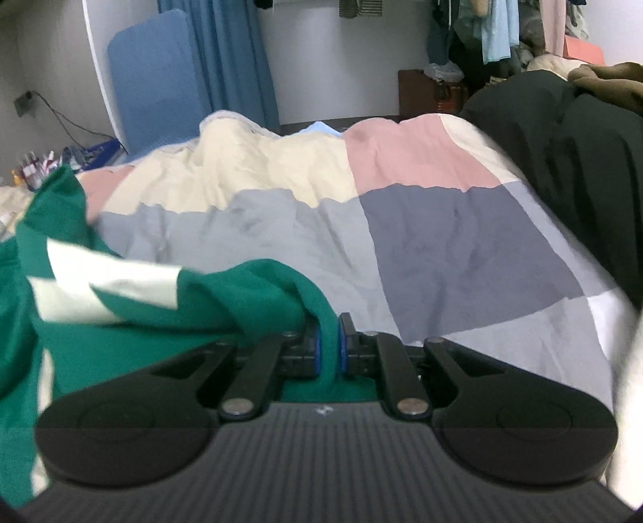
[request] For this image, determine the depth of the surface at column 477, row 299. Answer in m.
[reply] about 0.203 metres
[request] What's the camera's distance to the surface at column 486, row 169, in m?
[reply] about 0.322 metres
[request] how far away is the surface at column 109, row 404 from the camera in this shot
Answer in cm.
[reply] about 4.5 centimetres
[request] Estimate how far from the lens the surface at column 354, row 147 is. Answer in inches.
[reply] about 14.4 inches
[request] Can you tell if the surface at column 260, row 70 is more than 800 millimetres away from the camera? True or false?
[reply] true
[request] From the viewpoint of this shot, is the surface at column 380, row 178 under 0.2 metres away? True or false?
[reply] false
